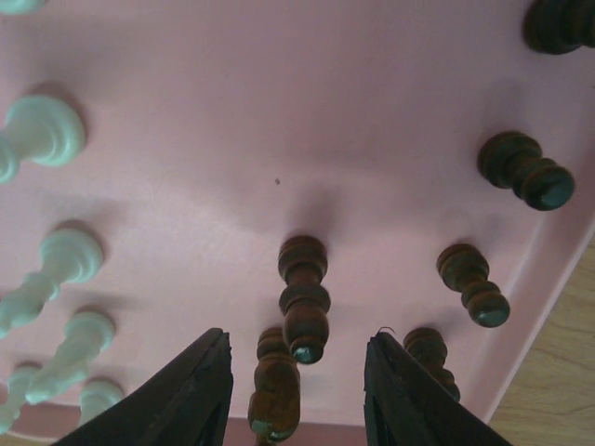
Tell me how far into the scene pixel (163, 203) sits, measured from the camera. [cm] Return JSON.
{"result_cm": 11.7}
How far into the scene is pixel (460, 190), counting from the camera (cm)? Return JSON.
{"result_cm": 11.3}
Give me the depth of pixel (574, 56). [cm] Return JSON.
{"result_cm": 9.5}
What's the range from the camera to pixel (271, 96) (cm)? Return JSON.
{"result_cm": 10.1}
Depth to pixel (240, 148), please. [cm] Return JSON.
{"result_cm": 10.8}
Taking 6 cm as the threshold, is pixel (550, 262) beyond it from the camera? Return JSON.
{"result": true}
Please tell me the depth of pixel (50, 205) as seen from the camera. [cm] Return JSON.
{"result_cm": 11.7}
